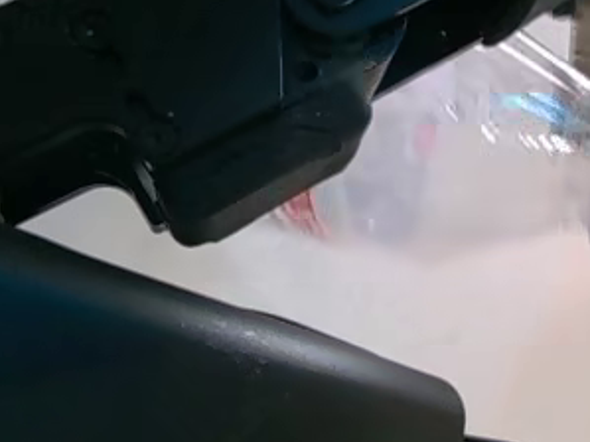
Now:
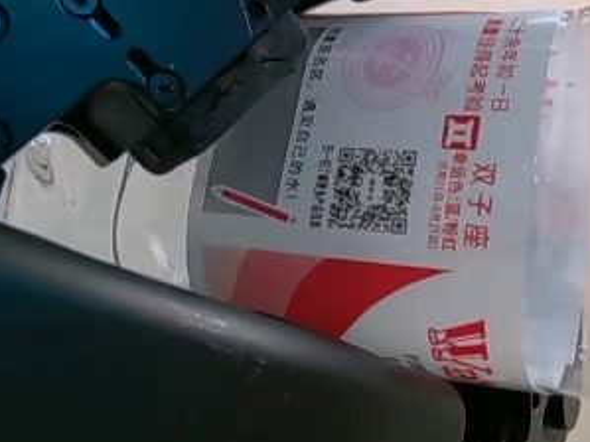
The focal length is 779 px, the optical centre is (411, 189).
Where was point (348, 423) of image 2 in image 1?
on the gripper
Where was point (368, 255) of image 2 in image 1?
out of view
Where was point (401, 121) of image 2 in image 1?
out of view
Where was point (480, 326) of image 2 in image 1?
out of view
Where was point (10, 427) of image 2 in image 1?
on the gripper
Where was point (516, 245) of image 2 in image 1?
out of view
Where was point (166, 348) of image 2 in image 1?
on the gripper
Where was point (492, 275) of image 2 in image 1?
out of view
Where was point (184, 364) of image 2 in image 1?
on the gripper
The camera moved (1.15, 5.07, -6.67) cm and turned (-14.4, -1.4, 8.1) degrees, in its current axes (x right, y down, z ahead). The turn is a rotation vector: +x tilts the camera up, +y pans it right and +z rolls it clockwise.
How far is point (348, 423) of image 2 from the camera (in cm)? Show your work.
Match in image 1: it moves with the camera, so can't triangulate
Depth by eye ≈ 7.4 cm
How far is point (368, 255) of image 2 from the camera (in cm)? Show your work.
Match in image 1: out of view, so can't triangulate
Depth by eye ≈ 9.3 cm
